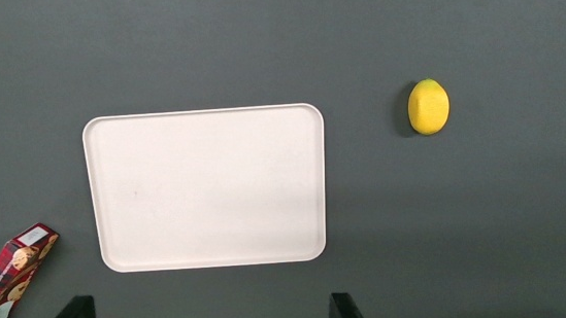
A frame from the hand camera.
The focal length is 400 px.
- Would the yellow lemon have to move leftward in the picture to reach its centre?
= yes
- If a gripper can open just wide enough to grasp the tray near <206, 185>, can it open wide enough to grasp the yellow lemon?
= yes
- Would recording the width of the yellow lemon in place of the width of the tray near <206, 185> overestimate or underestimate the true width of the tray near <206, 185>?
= underestimate
